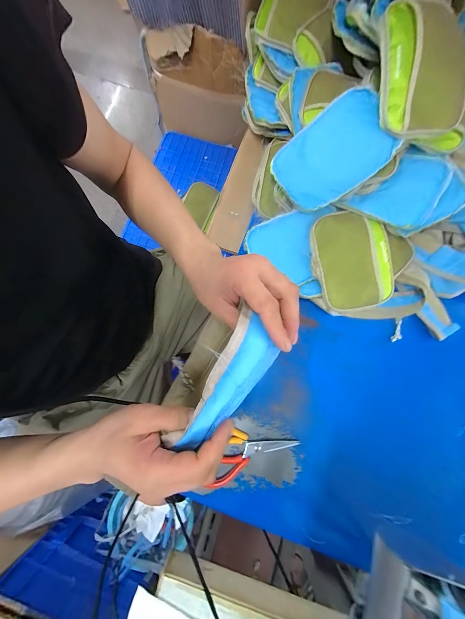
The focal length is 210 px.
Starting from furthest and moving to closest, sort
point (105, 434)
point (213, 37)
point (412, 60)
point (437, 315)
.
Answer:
point (213, 37) → point (437, 315) → point (412, 60) → point (105, 434)

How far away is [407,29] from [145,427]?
642 mm

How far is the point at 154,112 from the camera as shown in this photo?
1279 millimetres

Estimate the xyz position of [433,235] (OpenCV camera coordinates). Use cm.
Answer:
(39.4, -14.6, 41.9)

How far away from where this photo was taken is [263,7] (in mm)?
458

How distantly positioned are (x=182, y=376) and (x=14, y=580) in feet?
2.59

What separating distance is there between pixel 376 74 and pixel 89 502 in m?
1.43

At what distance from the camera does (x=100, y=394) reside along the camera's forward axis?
402mm

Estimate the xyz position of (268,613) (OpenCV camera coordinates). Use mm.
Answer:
(45, 383, 269)

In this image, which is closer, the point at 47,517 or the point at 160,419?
the point at 160,419

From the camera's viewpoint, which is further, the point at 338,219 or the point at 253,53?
the point at 253,53

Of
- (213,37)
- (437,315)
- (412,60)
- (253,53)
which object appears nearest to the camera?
(412,60)

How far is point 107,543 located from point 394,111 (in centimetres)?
131.9

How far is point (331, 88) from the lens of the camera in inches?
16.60

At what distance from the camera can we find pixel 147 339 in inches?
16.80

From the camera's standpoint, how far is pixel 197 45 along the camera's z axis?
0.66 metres

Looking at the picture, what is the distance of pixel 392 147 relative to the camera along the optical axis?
14.11 inches

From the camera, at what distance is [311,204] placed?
406 millimetres

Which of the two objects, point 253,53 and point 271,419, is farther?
point 253,53

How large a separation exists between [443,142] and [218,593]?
781mm

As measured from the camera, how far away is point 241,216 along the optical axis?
500 mm

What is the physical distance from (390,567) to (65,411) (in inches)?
18.92

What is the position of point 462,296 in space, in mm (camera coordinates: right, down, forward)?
(558, -31, 518)
